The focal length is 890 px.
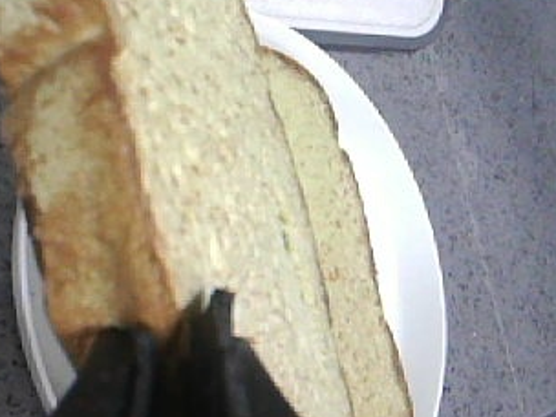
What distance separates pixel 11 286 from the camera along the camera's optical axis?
250 millimetres

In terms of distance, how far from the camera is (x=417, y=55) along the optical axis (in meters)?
0.424

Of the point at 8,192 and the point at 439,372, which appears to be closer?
the point at 8,192

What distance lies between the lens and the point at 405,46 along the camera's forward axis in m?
0.410

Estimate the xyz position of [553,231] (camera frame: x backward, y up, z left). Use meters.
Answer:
(-0.472, -0.011, -0.138)

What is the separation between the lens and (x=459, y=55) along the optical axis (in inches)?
17.68

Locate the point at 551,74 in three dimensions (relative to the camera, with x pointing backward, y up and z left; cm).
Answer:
(-50.9, 7.3, -14.8)

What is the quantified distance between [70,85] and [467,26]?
1.204 feet

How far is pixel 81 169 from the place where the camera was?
4.71 inches

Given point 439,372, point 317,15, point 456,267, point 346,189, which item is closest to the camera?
point 346,189

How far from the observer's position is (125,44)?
0.404ft

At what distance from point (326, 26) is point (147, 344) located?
0.278 metres

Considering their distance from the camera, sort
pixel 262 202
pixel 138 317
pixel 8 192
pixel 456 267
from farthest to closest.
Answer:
pixel 456 267, pixel 8 192, pixel 262 202, pixel 138 317

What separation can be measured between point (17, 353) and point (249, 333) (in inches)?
5.06

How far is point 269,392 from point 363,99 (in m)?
0.257

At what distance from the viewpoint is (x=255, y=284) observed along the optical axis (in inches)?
5.79

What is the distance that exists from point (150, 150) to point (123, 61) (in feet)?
0.042

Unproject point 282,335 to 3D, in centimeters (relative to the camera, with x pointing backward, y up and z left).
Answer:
(-15.4, -2.2, -0.1)

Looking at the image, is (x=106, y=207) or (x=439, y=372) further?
(x=439, y=372)

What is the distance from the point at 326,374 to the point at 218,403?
0.074 meters

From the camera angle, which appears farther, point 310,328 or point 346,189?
point 346,189

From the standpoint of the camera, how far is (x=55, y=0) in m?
0.123

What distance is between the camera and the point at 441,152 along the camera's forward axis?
0.420 metres
